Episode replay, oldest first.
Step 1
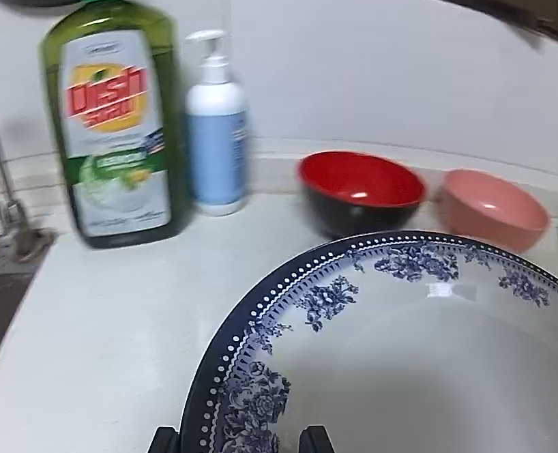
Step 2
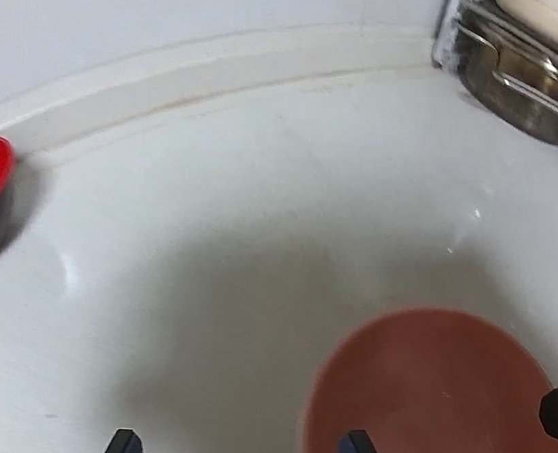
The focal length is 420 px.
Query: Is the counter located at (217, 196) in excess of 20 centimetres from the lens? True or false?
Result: True
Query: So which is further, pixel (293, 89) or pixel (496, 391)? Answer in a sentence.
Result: That's pixel (293, 89).
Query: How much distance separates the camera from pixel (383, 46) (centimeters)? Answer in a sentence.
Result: It's roughly 50.3 centimetres from the lens.
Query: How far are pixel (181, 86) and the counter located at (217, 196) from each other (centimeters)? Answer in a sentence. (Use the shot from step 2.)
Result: My estimate is 15.0 centimetres.
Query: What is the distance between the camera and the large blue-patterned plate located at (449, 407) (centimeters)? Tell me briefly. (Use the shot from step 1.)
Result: About 13.8 centimetres.
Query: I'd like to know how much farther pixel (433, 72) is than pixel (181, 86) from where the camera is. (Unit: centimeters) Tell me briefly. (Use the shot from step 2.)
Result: by 15.9 centimetres
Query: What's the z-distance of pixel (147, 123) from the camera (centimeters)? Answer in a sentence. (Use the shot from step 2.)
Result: It's 38.7 centimetres away.
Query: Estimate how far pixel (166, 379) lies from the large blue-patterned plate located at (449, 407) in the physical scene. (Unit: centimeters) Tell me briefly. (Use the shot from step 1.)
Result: About 17.8 centimetres.
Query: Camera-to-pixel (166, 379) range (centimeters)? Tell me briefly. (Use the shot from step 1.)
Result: 24.6 centimetres, roughly.
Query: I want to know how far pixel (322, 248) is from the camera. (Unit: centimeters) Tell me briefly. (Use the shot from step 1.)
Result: Approximately 17.5 centimetres.
